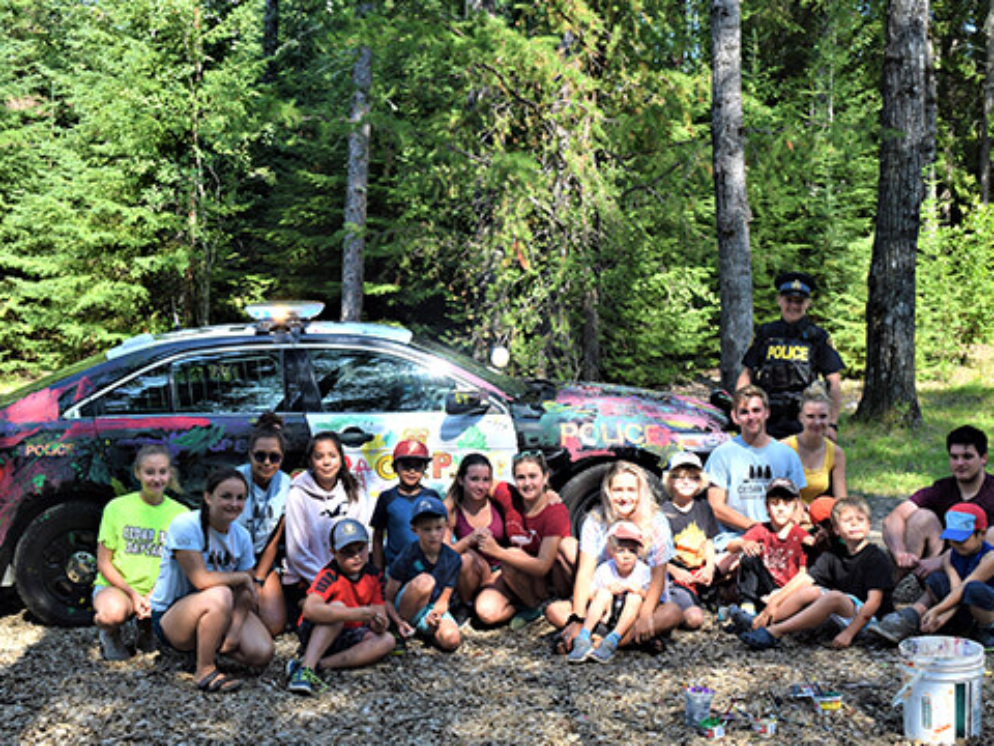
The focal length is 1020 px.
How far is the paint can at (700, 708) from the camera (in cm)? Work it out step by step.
Opposite edges: (698, 685), (698, 726)
Real size ≈ 17.4 cm
Size in the image = 726 - 685 = 41 px
Distance from the camera = focal length * real size / size in the image = 1020 * 17.4 / 41 = 432.9 cm
